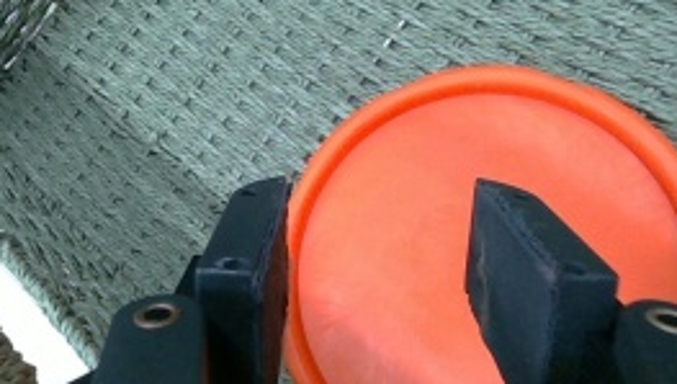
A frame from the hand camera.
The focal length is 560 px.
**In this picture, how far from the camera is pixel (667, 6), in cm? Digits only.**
21.5

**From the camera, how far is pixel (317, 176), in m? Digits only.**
0.218

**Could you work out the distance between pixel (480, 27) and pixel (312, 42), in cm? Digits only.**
7.6

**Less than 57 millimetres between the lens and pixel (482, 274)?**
no

